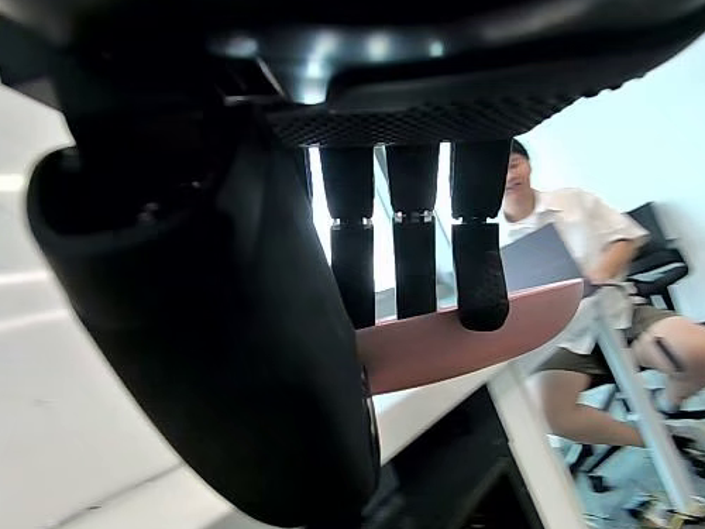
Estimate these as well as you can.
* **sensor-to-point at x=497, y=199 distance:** 12.1 cm
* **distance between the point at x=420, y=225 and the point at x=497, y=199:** 2.4 cm
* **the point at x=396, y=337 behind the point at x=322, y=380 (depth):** 5.7 cm
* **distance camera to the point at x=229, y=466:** 6.8 cm
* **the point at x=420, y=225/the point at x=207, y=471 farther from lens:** the point at x=420, y=225
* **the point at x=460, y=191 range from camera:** 11.9 cm
